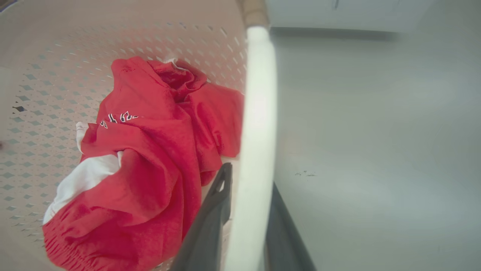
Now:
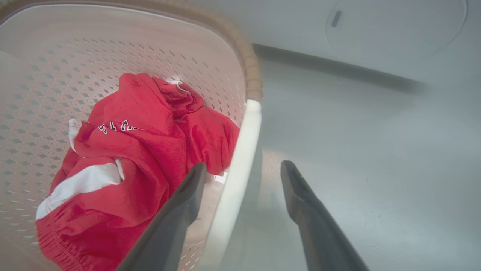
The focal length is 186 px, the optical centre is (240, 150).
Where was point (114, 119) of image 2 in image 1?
moved
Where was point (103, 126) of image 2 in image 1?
moved
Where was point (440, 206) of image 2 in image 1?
out of view
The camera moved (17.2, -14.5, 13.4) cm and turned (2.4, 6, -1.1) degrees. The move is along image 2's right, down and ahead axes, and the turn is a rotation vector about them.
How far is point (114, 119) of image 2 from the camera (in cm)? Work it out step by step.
Match in image 1: it moved, so can't triangulate
Depth by eye ≈ 17.9 cm
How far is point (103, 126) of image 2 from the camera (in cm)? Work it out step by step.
Match in image 1: it moved, so can't triangulate
Depth by eye ≈ 17.8 cm
